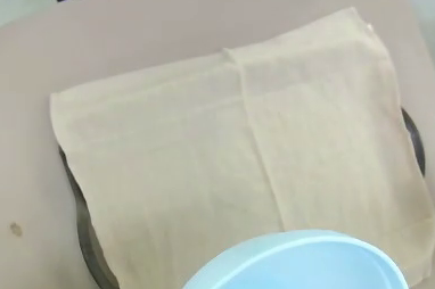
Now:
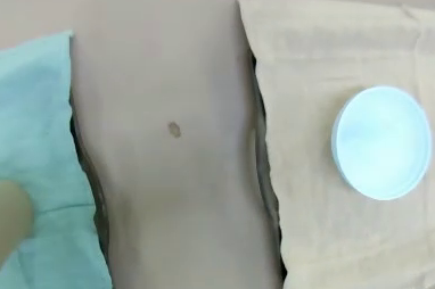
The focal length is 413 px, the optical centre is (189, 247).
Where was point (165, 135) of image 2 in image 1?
[9, 236]
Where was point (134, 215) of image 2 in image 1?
out of view
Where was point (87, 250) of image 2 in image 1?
out of view
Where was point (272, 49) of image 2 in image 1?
[81, 137]
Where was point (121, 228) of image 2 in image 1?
out of view
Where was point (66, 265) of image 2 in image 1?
out of view
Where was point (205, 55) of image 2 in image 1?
[31, 156]
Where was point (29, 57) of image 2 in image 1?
out of view
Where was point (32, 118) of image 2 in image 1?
out of view
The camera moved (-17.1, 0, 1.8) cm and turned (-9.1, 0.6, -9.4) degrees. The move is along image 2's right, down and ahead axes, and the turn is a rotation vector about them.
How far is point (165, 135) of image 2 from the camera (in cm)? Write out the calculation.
In image 1: (9, 236)
Lens distortion: too large to triangulate
Depth by eye ≈ 40.5 cm
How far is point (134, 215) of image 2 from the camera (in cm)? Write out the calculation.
In image 1: out of view, so can't triangulate
Depth by eye ≈ 42.5 cm
